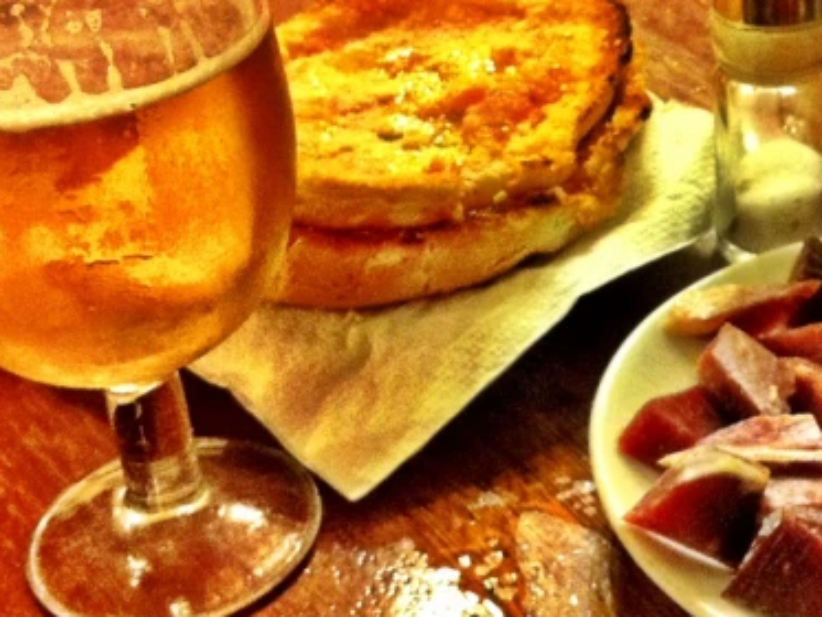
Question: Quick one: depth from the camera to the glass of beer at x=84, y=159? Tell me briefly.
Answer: Close to 42.9 cm.

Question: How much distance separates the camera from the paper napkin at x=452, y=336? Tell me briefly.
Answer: Estimated at 52.6 cm.

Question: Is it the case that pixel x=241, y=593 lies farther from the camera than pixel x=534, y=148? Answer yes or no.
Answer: no

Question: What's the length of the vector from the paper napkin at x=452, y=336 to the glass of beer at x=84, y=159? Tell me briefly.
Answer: Looks like 12.2 cm.

